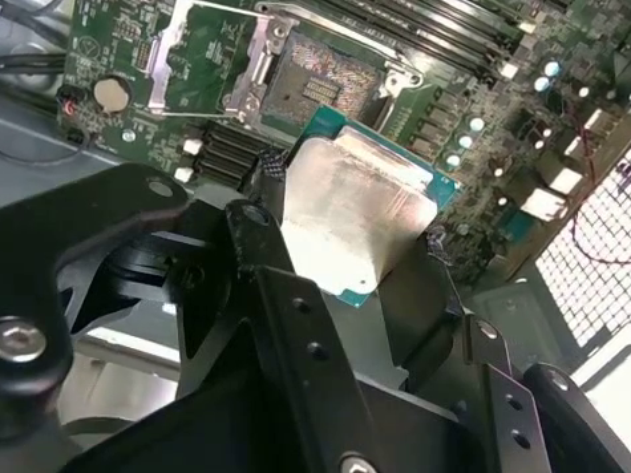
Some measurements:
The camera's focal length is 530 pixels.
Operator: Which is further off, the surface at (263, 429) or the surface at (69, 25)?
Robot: The surface at (69, 25) is the more distant one.
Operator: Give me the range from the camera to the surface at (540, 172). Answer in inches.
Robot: Its depth is about 12.9 inches.
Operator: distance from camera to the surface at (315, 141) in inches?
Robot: The surface at (315, 141) sits about 5.3 inches away.
